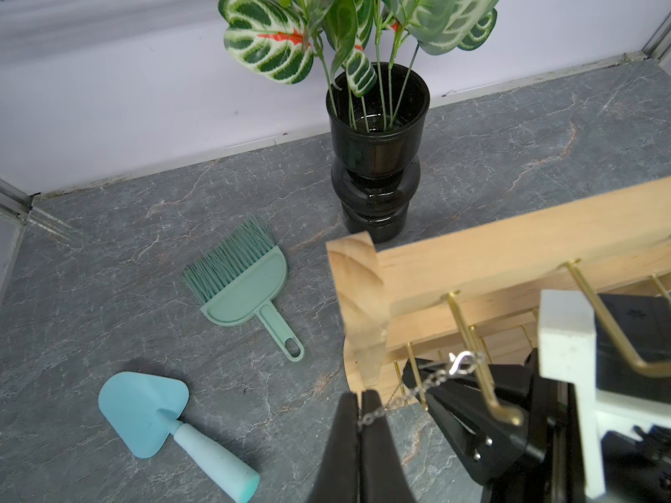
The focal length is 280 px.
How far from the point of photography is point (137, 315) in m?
0.387

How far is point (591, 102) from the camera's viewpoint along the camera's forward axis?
0.453m

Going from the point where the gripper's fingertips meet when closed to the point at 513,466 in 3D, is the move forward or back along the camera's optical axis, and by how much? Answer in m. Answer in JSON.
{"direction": "forward", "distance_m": 0.055}

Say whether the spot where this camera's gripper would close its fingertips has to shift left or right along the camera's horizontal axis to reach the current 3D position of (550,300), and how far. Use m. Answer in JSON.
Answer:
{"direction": "right", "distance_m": 0.092}

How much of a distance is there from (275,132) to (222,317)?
1.020 ft

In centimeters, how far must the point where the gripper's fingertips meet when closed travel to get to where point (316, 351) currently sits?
25.4

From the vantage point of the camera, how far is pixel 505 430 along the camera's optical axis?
5.85 inches

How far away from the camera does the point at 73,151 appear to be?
0.478m

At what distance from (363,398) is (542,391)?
0.441ft

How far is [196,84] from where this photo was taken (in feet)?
1.404

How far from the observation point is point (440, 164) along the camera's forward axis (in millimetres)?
434

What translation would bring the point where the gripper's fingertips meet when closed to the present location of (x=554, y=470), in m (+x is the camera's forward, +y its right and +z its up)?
(0.044, 0.107, -0.056)

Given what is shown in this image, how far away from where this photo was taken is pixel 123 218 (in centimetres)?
45.7

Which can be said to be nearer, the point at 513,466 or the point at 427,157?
the point at 513,466

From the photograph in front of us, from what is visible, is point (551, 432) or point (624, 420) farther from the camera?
point (551, 432)

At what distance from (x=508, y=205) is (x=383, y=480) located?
423mm

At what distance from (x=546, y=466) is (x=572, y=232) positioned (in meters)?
0.134

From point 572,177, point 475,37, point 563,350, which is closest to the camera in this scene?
point 563,350

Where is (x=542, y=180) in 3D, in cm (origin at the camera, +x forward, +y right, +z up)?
(40.3, 31.0, 9.9)

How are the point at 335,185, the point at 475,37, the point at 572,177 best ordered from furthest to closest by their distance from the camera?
the point at 572,177
the point at 335,185
the point at 475,37

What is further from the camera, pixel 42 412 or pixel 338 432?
pixel 42 412

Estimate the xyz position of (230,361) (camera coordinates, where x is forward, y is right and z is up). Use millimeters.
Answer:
(348, -124, -123)

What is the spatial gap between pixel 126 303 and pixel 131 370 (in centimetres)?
8.7

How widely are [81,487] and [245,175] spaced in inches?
15.60

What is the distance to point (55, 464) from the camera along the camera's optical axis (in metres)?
0.326

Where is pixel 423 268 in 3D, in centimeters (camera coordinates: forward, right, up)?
(8.4, 2.7, -0.5)

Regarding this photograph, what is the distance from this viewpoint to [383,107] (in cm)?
25.8
